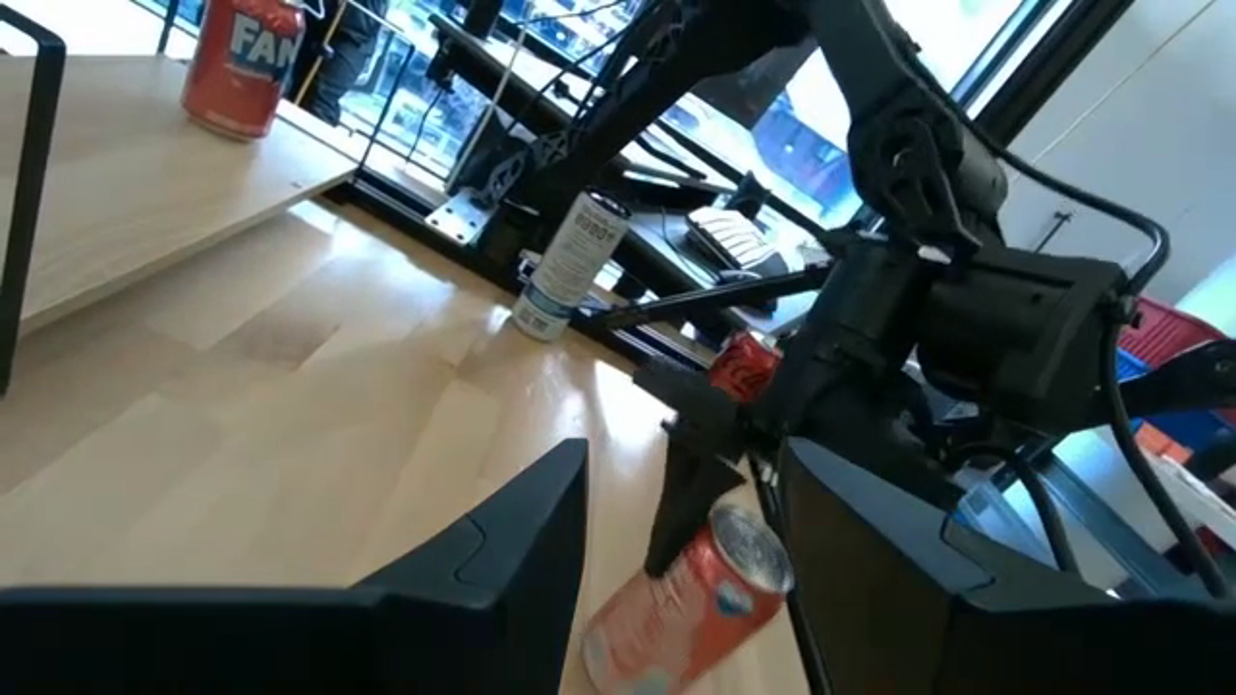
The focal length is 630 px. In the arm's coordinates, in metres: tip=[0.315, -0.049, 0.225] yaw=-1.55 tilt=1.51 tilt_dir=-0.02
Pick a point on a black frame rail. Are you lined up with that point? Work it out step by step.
Black frame rail: pixel (53, 56)
Going straight down, the gripper lands: below the image
Error right in the image ≈ -0.215 m
Error up in the image ≈ 0.151 m
Image right, in the arm's axes = (cos(yaw), sin(yaw)) = (cos(-1.55), sin(-1.55)) = (0.021, -1.000)
Image up, in the arm's axes = (-sin(yaw), cos(yaw)) = (1.000, 0.021)
Move = error right · image right + error up · image up = -0.215 · (0.021, -1.000) + 0.151 · (1.000, 0.021) = (0.146, 0.218) m
New position = tip + move = (0.315, -0.049) + (0.146, 0.218) = (0.461, 0.169) m
Distance to move = √(0.146² + 0.218²) = 0.262 m
Lined up (within 0.02 m)? 0.262 ≥ 0.02, so no
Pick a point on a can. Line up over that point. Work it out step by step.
Can: pixel (676, 620)
Going straight down, the gripper lands: below the image
Error right in the image ≈ 0.114 m
Error up in the image ≈ 0.134 m
Image right, in the arm's axes = (cos(yaw), sin(yaw)) = (cos(-1.55), sin(-1.55)) = (0.021, -1.000)
Image up, in the arm's axes = (-sin(yaw), cos(yaw)) = (1.000, 0.021)
Move = error right · image right + error up · image up = 0.114 · (0.021, -1.000) + 0.134 · (1.000, 0.021) = (0.136, -0.111) m
New position = tip + move = (0.315, -0.049) + (0.136, -0.111) = (0.451, -0.160) m
Distance to move = √(0.136² + (-0.111)²) = 0.176 m
Lined up before the move (within 0.02 m)? 0.176 ≥ 0.02, so no
